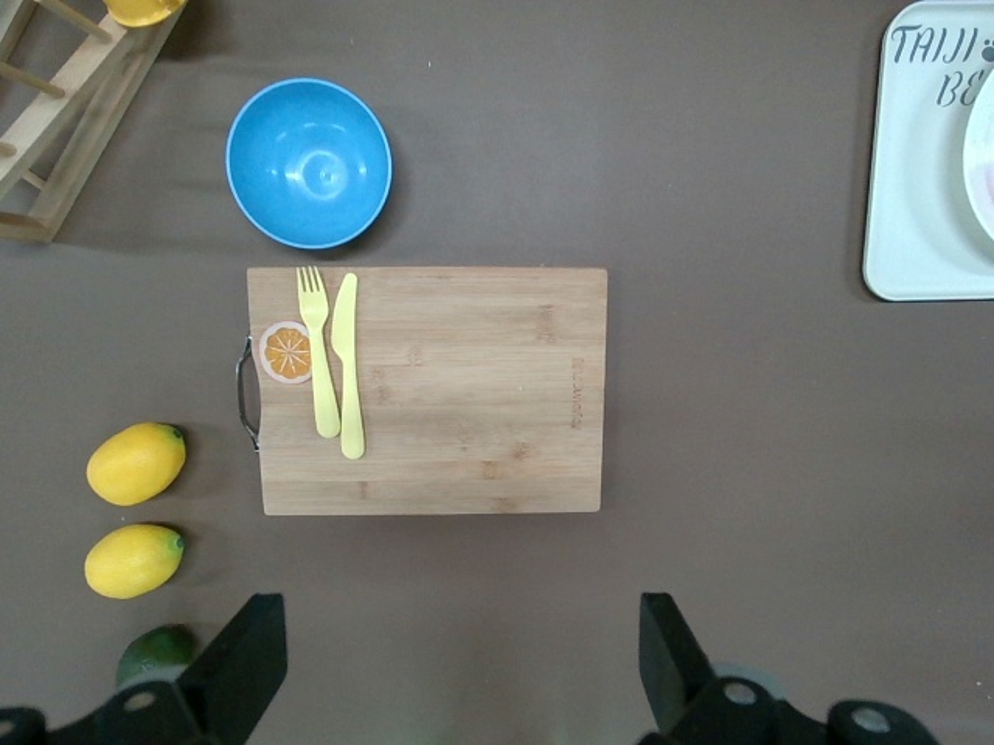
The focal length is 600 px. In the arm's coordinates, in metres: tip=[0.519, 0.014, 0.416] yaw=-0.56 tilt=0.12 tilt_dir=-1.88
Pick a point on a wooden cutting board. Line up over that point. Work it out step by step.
Wooden cutting board: pixel (482, 360)
Spot straight below the gripper: (477, 357)
Offset right in the image ≈ 0.004 m
Offset up in the image ≈ -0.003 m
Image right, in the arm's axes = (cos(yaw), sin(yaw)) = (cos(-0.56), sin(-0.56)) = (0.847, -0.531)
Image up, in the arm's axes = (-sin(yaw), cos(yaw)) = (0.531, 0.847)
Move = offset right × image right + offset up × image up = 0.004 × (0.847, -0.531) + (-0.003) × (0.531, 0.847) = (0.002, -0.005) m
Target = tip + move = (0.519, 0.014) + (0.002, -0.005) = (0.521, 0.009) m
Distance to move = √(0.002² + (-0.005)²) = 0.005 m
Lined up before the move (within 0.02 m)? 0.005 < 0.02, so yes
